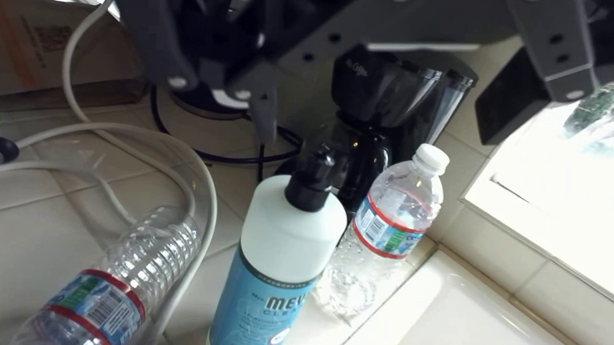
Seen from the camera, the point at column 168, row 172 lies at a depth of forty-eight centimetres.
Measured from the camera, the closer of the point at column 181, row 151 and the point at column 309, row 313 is the point at column 309, row 313.
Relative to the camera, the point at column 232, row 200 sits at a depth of forty-eight centimetres.
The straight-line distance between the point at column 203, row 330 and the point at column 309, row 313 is eleven centimetres.
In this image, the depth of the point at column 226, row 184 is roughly fifty centimetres.
